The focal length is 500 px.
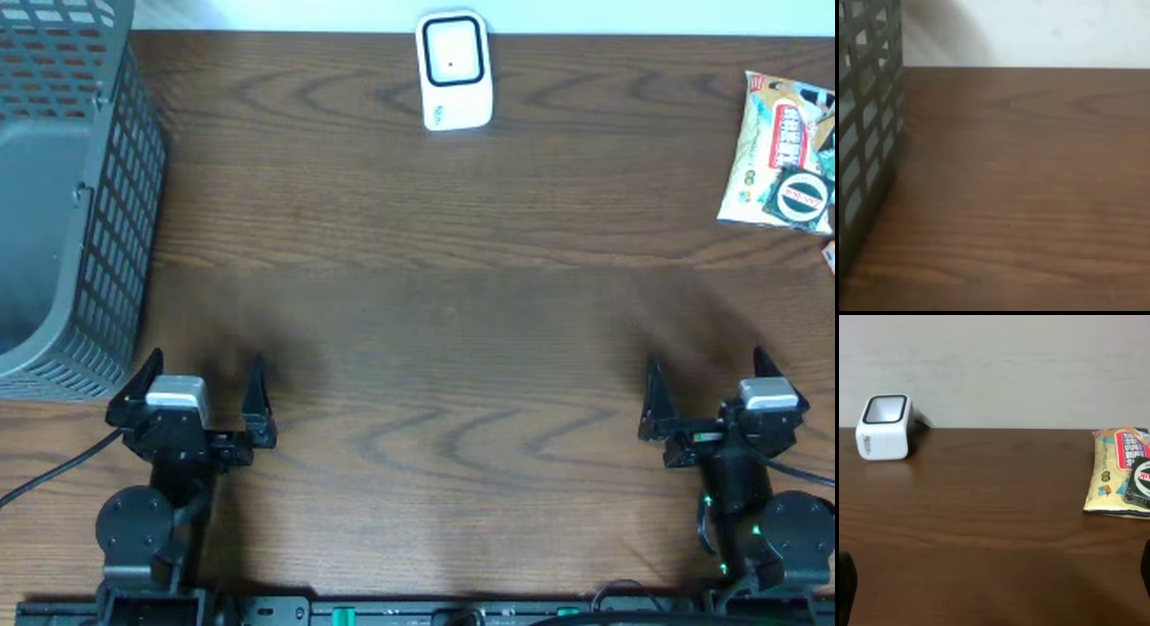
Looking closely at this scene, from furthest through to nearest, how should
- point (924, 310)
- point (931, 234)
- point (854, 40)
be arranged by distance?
point (931, 234), point (924, 310), point (854, 40)

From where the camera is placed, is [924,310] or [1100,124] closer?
[924,310]

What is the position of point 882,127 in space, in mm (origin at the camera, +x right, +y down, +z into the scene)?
(-77, -20, 360)

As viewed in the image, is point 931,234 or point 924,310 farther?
point 931,234

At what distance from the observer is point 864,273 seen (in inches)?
13.56

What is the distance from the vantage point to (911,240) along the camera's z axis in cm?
36.9

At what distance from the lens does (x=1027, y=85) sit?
57.8 centimetres

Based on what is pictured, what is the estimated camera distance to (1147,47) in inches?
23.08

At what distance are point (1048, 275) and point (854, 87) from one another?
169 mm

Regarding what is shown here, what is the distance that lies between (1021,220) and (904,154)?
0.469 feet

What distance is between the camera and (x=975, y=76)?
0.605 metres

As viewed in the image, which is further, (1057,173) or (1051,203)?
(1057,173)

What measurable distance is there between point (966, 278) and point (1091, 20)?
0.364 metres

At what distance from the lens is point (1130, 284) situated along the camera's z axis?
31.8 cm

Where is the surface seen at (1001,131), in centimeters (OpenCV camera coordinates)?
(0.8, -2.3, 49.3)

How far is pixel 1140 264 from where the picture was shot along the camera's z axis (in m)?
0.333

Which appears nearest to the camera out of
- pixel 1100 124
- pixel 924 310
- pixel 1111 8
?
pixel 924 310

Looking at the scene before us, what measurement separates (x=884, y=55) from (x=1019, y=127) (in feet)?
0.605

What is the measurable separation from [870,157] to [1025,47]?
1.034ft

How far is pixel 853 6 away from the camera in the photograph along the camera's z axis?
27.7cm

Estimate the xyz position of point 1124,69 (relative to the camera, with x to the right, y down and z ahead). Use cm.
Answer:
(16.4, -10.8, 60.4)

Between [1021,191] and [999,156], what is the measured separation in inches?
2.24

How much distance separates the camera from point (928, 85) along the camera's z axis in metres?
0.589
